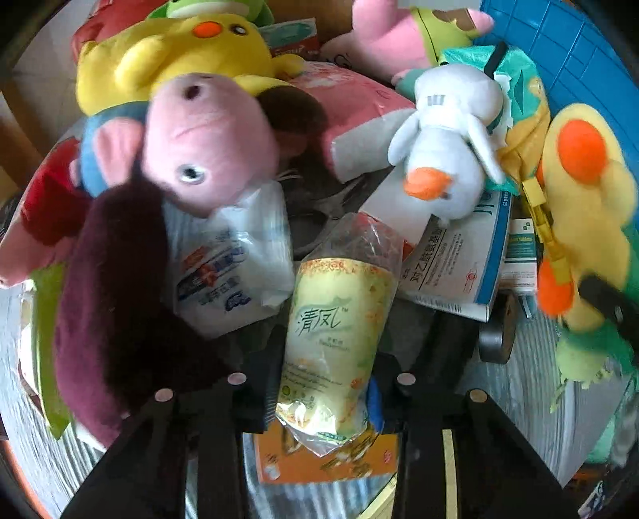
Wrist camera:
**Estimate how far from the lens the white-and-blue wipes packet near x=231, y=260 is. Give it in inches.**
approximately 5.0 inches

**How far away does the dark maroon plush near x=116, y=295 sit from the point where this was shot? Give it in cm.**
approximately 9.9 centimetres

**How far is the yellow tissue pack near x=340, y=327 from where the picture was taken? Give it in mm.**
approximately 84 millimetres

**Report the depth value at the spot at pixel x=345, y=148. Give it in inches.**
approximately 5.8 inches

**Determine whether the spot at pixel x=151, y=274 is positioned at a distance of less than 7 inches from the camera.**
yes

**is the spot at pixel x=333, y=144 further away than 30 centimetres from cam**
no

